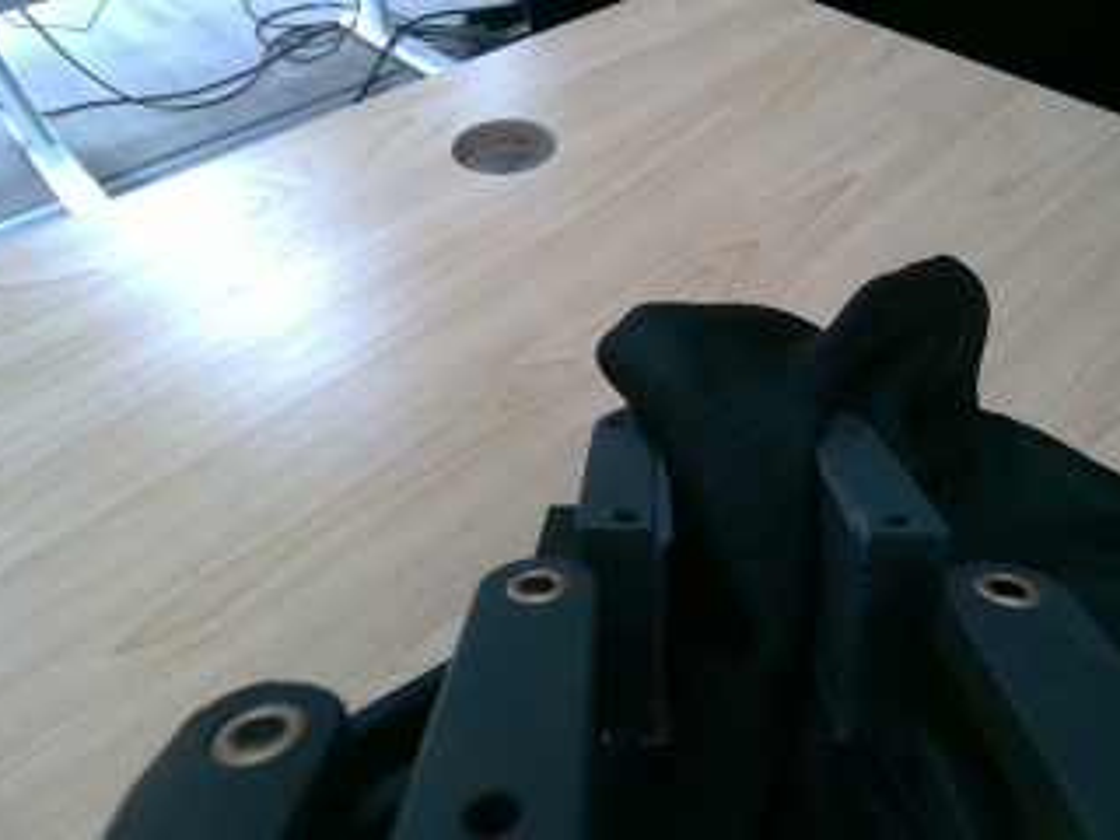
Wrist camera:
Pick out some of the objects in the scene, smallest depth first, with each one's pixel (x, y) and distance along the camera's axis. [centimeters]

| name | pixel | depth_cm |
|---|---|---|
| black cable | [281, 47] | 184.7 |
| black cable | [313, 40] | 187.9 |

